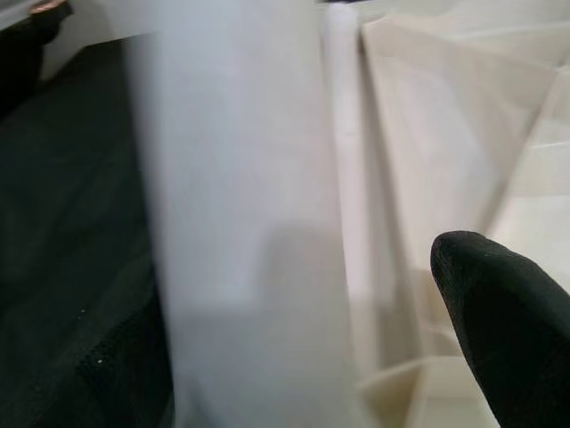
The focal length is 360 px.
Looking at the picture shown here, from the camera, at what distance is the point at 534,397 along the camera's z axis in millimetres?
63

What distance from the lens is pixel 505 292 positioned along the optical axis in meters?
0.07

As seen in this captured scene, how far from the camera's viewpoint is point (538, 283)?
6.6 cm

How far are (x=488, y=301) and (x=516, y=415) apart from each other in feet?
0.07

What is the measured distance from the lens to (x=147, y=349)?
0.225 ft

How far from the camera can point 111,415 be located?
6.1 centimetres

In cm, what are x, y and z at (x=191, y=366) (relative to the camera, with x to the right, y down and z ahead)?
(-1.7, 3.0, 6.7)

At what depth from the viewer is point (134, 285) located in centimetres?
7.1

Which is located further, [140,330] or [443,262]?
[443,262]

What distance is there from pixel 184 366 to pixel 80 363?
18 millimetres

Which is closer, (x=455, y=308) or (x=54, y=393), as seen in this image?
(x=54, y=393)

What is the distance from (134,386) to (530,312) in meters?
0.07

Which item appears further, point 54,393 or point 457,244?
point 457,244

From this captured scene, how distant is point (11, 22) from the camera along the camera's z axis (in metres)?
0.43

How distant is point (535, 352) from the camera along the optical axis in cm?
6.3

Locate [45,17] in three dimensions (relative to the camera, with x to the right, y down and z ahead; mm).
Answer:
(-300, -242, 447)

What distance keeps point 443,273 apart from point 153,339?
0.07 meters

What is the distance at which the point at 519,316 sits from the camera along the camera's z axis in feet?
0.22

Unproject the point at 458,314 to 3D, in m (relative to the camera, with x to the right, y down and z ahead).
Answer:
(0.042, 0.025, 0.086)
